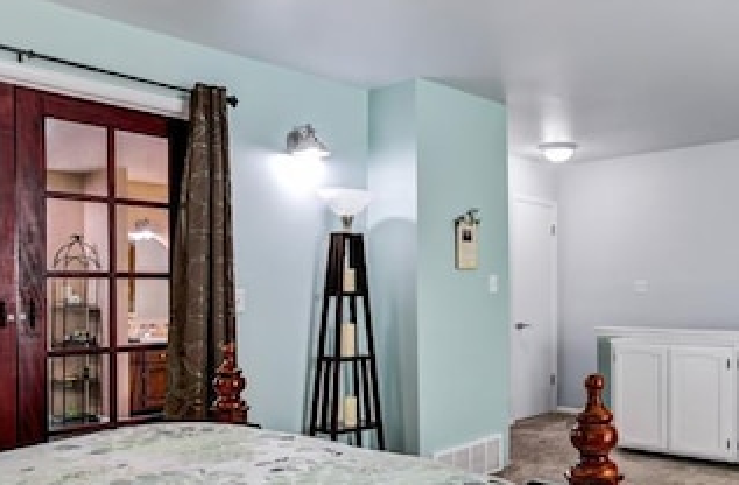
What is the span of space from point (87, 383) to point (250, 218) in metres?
1.11

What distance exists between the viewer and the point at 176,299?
3.56 meters

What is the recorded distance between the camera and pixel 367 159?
4.42 metres

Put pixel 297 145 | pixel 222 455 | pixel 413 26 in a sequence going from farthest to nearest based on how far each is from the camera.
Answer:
pixel 297 145
pixel 413 26
pixel 222 455

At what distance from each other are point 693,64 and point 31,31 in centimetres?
315

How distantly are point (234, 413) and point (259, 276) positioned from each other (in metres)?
1.26

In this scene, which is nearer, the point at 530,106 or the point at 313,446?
the point at 313,446

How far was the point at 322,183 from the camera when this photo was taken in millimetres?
4253

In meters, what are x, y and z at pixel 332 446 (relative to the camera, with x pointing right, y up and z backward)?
(-0.10, -0.60, -2.09)

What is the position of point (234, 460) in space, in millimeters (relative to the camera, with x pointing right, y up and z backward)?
(-349, -588, -1952)

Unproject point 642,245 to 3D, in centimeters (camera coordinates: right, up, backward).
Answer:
(247, -2, -603)

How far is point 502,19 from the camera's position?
3.18 m

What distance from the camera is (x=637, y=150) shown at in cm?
586

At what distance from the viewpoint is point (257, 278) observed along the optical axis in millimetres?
3914

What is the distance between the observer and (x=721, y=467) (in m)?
4.41

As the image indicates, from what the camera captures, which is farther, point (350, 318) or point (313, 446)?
point (350, 318)

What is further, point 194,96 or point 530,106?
point 530,106

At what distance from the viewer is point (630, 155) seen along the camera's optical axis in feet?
19.9

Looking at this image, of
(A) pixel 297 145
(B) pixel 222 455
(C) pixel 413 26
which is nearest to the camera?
(B) pixel 222 455

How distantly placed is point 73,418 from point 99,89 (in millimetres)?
1470

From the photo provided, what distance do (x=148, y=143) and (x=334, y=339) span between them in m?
1.40

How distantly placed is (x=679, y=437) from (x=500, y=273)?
1783 millimetres

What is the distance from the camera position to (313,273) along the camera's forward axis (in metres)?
4.13
